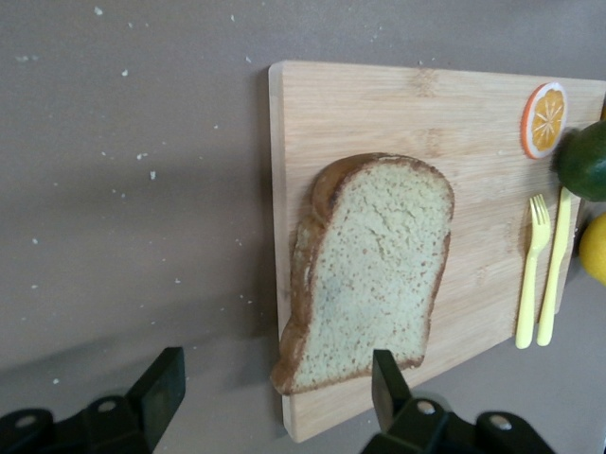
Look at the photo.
gripper tip distance to the bread at (371, 253) (centimetres): 8.2
end effector to the slice at (545, 111) axial (centimetres): 13.4
the yellow fork at (542, 224) distance (gripper tips) (centimetres): 26.6
the slice at (545, 111) offset above or below gripper aim (wrist camera) (centimetres; positive means up): 13.7
left/right shift for the slice at (545, 111) (centimetres; use signs: + is right): 20.0
